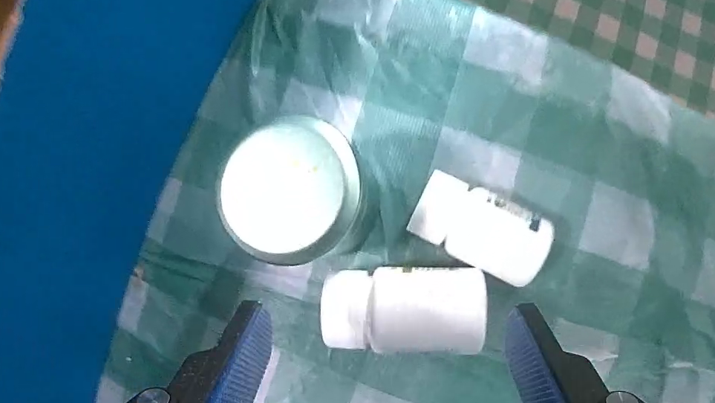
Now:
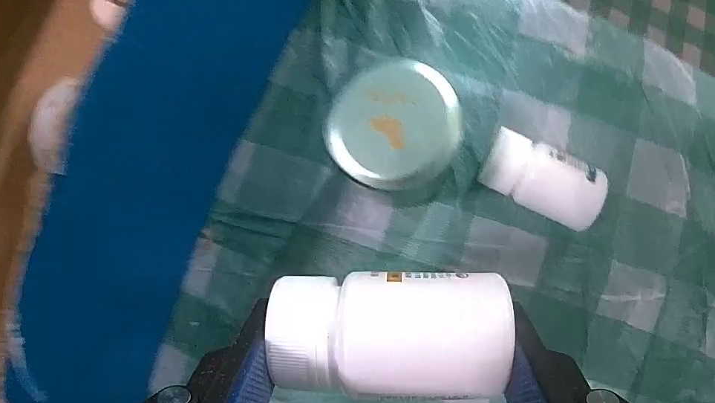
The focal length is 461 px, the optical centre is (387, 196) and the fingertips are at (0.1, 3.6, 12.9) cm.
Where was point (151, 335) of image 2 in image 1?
[90, 366]
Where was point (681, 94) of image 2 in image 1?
[652, 131]
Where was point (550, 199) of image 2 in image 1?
[486, 251]
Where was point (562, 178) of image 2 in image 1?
[500, 227]
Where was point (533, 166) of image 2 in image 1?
[467, 215]
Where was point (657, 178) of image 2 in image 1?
[617, 228]
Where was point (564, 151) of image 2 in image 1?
[507, 196]
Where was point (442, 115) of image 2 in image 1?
[338, 172]
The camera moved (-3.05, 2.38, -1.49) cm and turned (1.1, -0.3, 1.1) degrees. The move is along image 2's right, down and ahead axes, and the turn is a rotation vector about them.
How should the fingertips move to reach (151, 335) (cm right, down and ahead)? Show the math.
Same point in image 1: (90, 366)
Lens distortion: too large to triangulate
Depth ≈ 18.9 cm
Right of the camera ≈ -11.1 cm
Down from the camera ≈ 6.6 cm
From the fingertips = (right, down, depth) − fingertips = (-11.1, 6.6, 18.9) − (0.1, 3.6, 12.9) = (-11.2, 3.0, 6.0) cm
If I closed now, would that point be between the fingertips? no
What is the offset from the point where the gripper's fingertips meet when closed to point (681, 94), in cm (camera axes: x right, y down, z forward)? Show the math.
Same point in image 1: (652, 131)
Lens distortion: too large to triangulate
Depth ≈ 19.8 cm
Right of the camera ≈ 15.2 cm
Down from the camera ≈ -5.3 cm
From the fingertips = (right, down, depth) − fingertips = (15.2, -5.3, 19.8) − (0.1, 3.6, 12.9) = (15.1, -8.9, 6.9) cm
If I closed now, would that point be between the fingertips? no
